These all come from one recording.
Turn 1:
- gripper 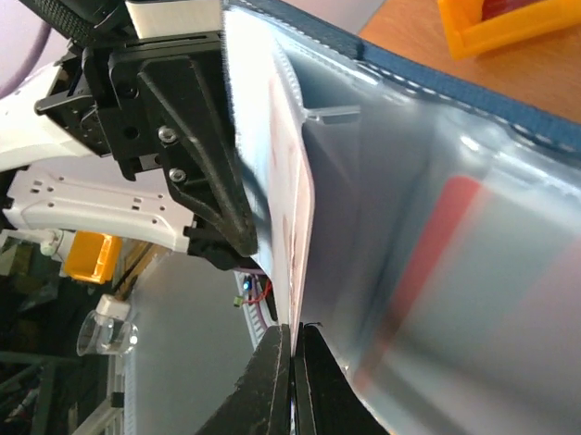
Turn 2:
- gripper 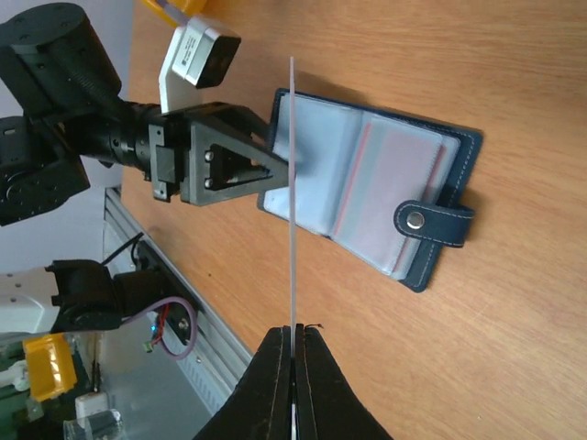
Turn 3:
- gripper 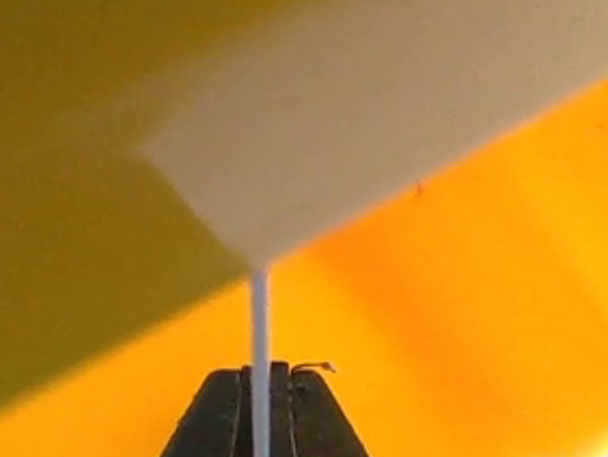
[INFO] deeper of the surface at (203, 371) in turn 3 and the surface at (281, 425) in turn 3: The surface at (203, 371) in turn 3
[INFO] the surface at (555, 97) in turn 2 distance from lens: 17 cm
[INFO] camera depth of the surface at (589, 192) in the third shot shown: 12 cm
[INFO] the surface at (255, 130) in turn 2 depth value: 30 cm
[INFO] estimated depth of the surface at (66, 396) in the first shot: 309 cm
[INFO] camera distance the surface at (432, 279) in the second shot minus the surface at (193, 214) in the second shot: -24 cm
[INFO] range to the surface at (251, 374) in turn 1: 7 cm
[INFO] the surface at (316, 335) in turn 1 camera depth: 8 cm
